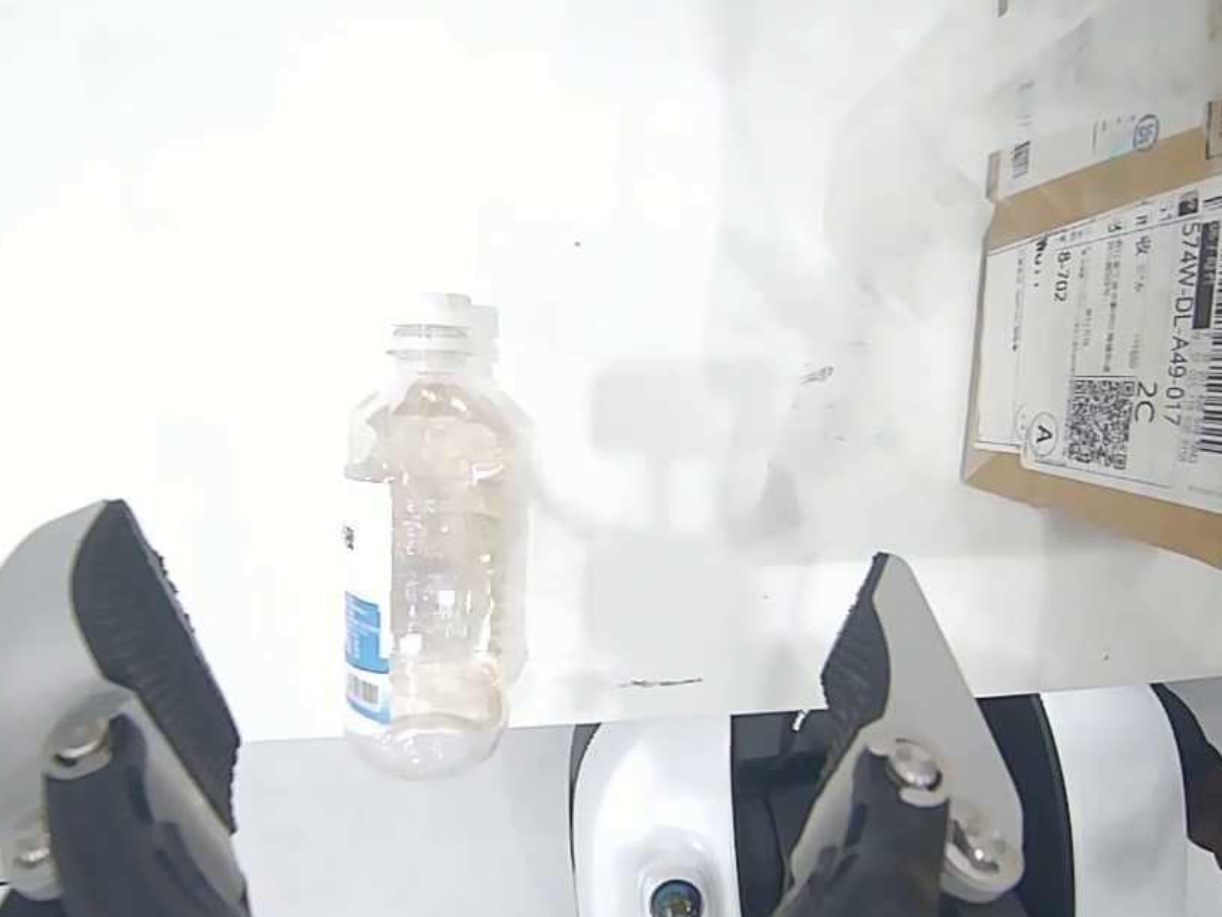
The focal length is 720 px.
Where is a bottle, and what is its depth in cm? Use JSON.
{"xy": [435, 451], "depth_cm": 27.4}
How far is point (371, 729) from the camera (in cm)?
26.9
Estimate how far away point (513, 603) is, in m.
0.310
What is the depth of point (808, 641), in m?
0.310
